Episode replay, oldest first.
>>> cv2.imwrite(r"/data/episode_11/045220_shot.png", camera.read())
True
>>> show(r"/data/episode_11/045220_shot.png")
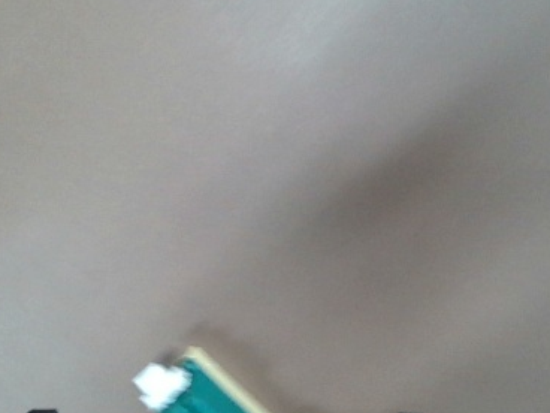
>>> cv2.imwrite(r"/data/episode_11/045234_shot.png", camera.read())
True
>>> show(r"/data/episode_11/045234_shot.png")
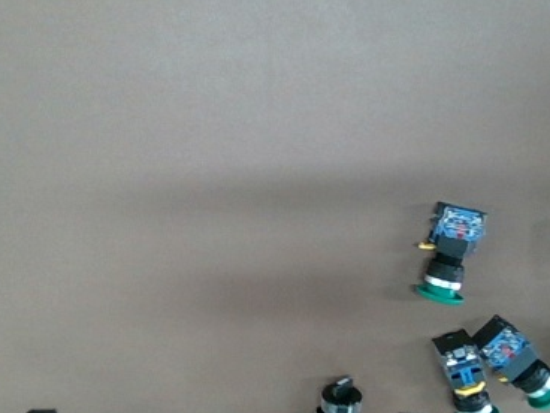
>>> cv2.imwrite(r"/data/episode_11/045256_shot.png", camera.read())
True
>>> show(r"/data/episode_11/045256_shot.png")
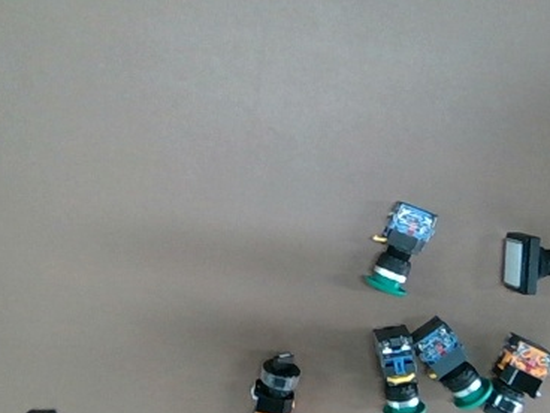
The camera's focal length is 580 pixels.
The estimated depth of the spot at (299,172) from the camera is 0.518 meters.
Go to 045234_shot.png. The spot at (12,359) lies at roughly 0.512 meters from the camera.
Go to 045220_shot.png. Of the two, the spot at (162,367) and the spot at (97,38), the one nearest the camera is the spot at (97,38).
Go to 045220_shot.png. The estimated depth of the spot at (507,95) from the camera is 0.366 meters.
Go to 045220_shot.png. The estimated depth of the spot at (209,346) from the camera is 0.451 meters.
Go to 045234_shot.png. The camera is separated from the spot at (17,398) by 0.519 meters.
